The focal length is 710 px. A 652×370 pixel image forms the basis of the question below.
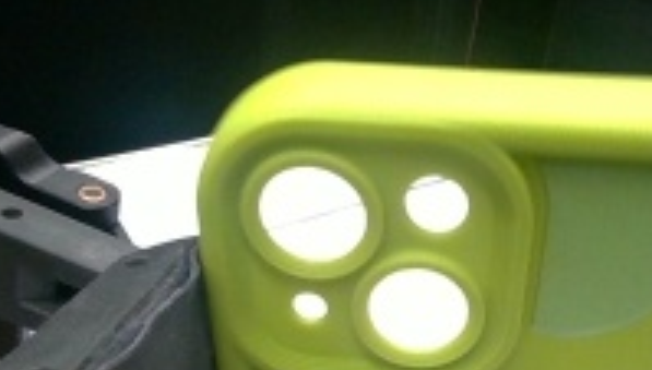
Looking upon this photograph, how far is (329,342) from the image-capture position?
0.287 feet

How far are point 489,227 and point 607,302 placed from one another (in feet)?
0.057

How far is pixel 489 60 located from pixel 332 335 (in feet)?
5.032

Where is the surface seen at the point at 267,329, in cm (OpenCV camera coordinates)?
(-0.7, 1.8, 8.8)

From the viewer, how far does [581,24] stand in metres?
1.450

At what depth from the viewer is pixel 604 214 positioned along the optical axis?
3.08 inches

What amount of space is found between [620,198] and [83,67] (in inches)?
40.42

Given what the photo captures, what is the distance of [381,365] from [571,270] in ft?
0.084

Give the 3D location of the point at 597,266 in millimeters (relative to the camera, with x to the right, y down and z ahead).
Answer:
(32, 10, 79)

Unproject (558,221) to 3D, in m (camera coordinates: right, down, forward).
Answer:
(0.027, 0.004, 0.079)

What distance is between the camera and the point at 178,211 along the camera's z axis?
17.83 inches

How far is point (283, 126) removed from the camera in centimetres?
7.9

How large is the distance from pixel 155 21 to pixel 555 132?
1.044 metres

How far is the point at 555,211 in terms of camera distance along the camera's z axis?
7.9 centimetres

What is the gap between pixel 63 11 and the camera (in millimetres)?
983

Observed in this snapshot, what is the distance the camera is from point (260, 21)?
117.0 centimetres

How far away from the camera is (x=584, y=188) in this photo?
78 mm

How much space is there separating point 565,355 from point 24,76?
1.008m
